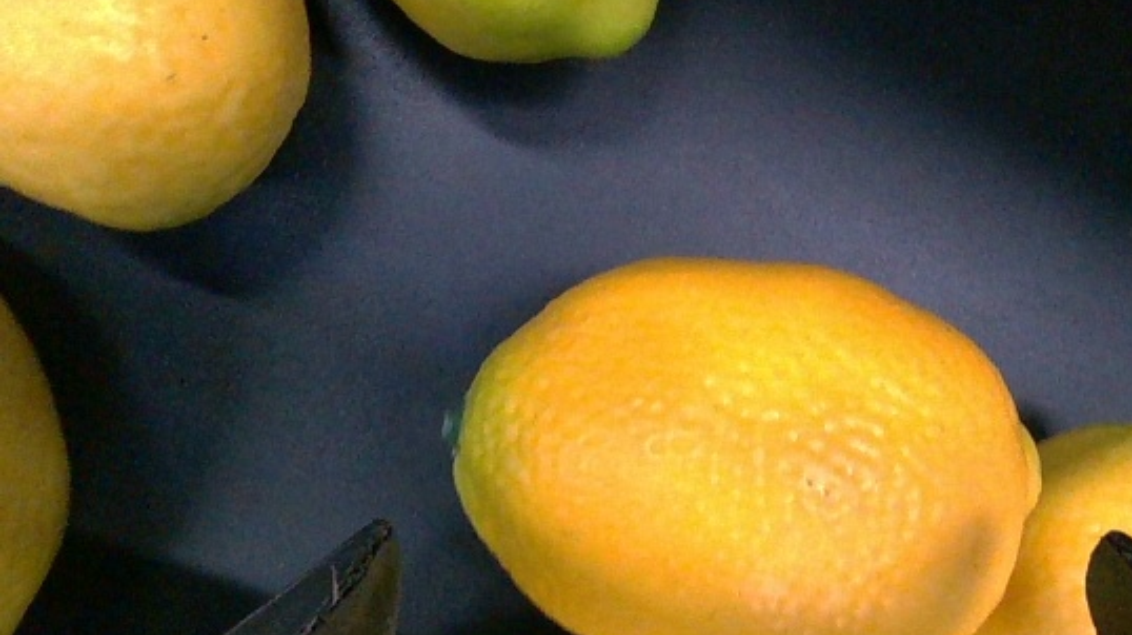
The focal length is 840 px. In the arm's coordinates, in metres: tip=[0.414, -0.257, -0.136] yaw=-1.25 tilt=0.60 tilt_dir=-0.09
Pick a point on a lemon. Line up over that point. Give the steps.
Lemon: pixel (750, 465)
Going straight down, the gripper lands at: (727, 548)
Offset right in the image ≈ 0.003 m
Offset up in the image ≈ 0.009 m
Image right, in the arm's axes = (cos(yaw), sin(yaw)) = (cos(-1.25), sin(-1.25)) = (0.315, -0.949)
Image up, in the arm's axes = (-sin(yaw), cos(yaw)) = (0.949, 0.315)
Move = offset right · image right + offset up · image up = 0.003 · (0.315, -0.949) + 0.009 · (0.949, 0.315) = (0.009, 0.000) m
Target = tip + move = (0.414, -0.257) + (0.009, 0.000) = (0.423, -0.257) m
Distance to move = √(0.009² + 0.000²) = 0.009 m
Lined up to begin with (within 0.02 m)? 0.009 < 0.02, so yes
